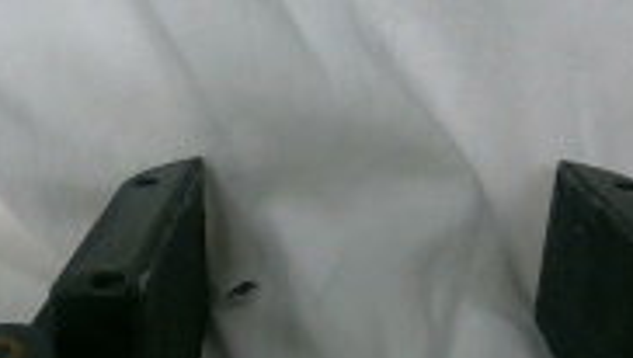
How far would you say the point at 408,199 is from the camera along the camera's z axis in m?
0.110

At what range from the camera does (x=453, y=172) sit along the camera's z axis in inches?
4.42

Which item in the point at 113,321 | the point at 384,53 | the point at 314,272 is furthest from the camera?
the point at 384,53

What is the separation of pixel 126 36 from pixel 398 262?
0.067m

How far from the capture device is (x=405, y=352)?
9.5 centimetres

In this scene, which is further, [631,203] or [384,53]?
[384,53]

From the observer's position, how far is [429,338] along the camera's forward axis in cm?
9.6

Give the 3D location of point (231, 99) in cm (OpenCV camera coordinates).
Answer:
(-1.4, -1.3, 12.4)

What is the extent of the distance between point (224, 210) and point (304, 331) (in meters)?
0.026

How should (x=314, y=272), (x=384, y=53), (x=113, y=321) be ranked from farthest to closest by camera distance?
1. (x=384, y=53)
2. (x=314, y=272)
3. (x=113, y=321)

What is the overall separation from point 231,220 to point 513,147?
44 millimetres

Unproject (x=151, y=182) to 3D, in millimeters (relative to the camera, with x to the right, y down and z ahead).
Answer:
(-22, 0, 99)

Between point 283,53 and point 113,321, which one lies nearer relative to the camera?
point 113,321

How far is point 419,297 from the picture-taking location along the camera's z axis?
99 mm

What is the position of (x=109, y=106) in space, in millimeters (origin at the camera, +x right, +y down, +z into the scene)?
(-35, -12, 127)

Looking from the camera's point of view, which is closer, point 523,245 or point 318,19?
point 523,245

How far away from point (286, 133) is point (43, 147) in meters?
0.040

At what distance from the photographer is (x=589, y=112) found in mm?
119

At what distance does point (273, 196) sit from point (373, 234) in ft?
0.056

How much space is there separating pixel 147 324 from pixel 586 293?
0.051 m

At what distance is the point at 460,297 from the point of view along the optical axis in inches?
3.95

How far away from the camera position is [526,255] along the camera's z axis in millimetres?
107

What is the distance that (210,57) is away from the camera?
0.130m
